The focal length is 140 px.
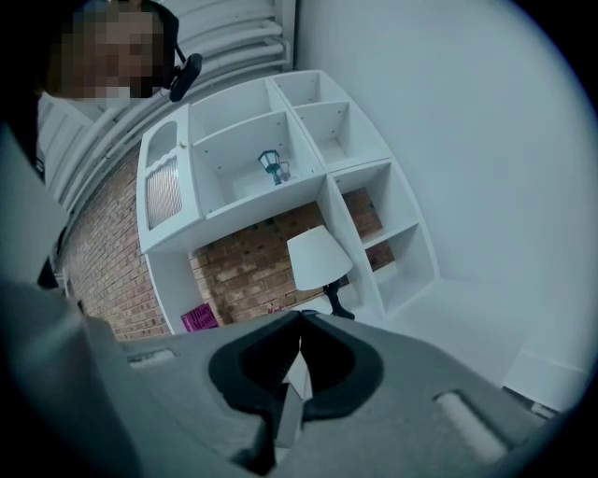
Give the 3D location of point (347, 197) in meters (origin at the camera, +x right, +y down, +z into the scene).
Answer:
(0.256, -0.219, 0.744)

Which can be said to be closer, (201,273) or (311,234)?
(311,234)

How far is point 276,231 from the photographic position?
71.1 centimetres

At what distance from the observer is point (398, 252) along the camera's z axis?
0.60m

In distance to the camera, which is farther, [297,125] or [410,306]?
[297,125]

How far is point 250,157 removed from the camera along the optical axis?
627 mm

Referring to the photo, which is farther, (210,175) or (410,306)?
(210,175)

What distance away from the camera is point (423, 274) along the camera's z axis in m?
0.46

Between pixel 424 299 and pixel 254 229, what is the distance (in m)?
0.78

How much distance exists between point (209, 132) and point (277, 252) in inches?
31.73

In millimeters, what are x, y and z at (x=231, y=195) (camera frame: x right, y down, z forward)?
(-339, -203, 634)

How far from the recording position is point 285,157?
2.200 ft

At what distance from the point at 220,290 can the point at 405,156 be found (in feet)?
3.48

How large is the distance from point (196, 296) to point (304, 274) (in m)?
0.54

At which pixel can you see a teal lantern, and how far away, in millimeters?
(272,166), 475 millimeters

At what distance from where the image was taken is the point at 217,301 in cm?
65.1

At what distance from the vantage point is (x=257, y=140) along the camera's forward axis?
541mm

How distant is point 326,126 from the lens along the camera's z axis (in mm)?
598
